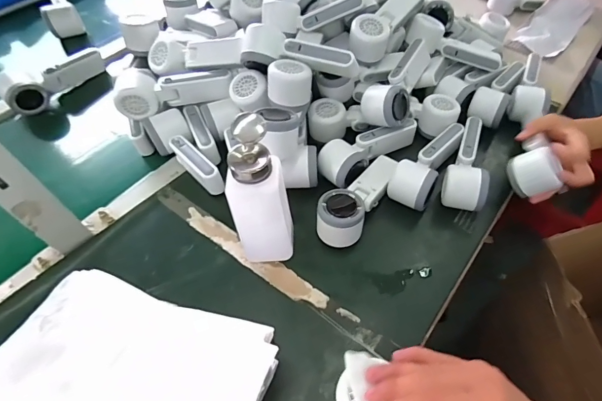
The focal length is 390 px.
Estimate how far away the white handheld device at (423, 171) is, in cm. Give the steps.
Endpoints: (454, 123), (407, 207)
Real size ≈ 13.9 cm
Apparent size = √((454 − 407)² + (207 − 123)²) = 96 px
Distance from the camera = focal length × real size ÷ apparent size = 390 × 13.9 ÷ 96 = 56.5 cm
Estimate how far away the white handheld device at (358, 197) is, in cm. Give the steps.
Endpoints: (380, 155), (330, 246)
Real size ≈ 14.0 cm
Apparent size = √((380 − 330)² + (246 − 155)²) = 104 px
Distance from the camera = focal length × real size ÷ apparent size = 390 × 14.0 ÷ 104 = 52.5 cm
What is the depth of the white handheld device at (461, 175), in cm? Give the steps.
Endpoints: (477, 116), (460, 209)
Real size ≈ 13.7 cm
Apparent size = √((477 − 460)² + (209 − 116)²) = 95 px
Distance from the camera = focal length × real size ÷ apparent size = 390 × 13.7 ÷ 95 = 56.2 cm
